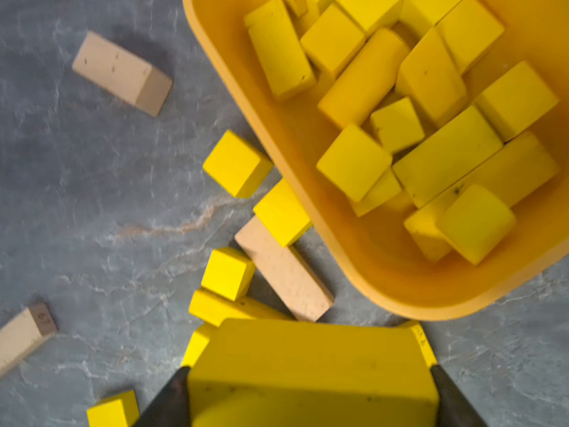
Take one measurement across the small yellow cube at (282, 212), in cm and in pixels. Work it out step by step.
Actual size ≈ 3.3 cm
Endpoints: (267, 193), (301, 236)
Apparent size = √((301 - 267)² + (236 - 193)²) = 55 px
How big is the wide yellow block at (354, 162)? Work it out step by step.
Actual size ≈ 2.9 cm
Endpoints: (331, 143), (376, 182)
Apparent size = √((376 - 331)² + (182 - 143)²) = 60 px
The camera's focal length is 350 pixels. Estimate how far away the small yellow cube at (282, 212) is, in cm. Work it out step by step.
Depth = focal length · actual size / apparent size = 350 · 3.3 / 55 = 21.0 cm
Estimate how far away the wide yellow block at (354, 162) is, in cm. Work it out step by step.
Depth = focal length · actual size / apparent size = 350 · 2.9 / 60 = 16.9 cm
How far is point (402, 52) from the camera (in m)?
0.210
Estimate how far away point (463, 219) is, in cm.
18.8
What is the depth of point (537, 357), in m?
0.217
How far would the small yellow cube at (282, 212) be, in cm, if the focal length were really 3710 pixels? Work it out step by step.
Depth = focal length · actual size / apparent size = 3710 · 3.3 / 55 = 222.6 cm
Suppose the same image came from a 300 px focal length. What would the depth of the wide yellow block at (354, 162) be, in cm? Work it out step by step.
Depth = focal length · actual size / apparent size = 300 · 2.9 / 60 = 14.5 cm
